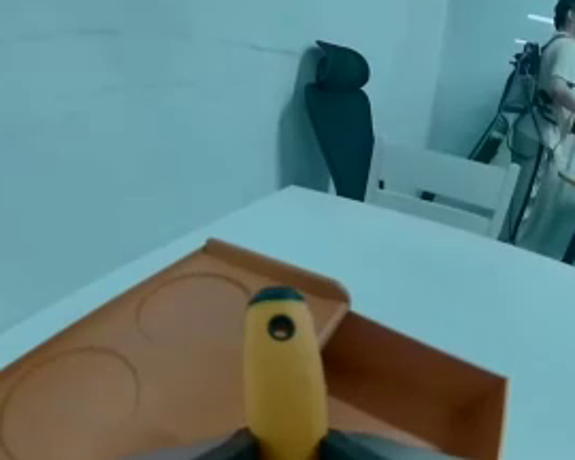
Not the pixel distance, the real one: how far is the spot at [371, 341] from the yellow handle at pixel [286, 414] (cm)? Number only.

14.3

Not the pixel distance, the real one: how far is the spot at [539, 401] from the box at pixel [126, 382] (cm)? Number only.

33.0

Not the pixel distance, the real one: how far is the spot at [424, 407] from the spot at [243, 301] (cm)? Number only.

15.9

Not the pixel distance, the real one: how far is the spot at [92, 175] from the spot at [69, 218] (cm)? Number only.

9.1

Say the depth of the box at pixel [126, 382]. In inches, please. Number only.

6.1

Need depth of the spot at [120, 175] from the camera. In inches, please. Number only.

24.3

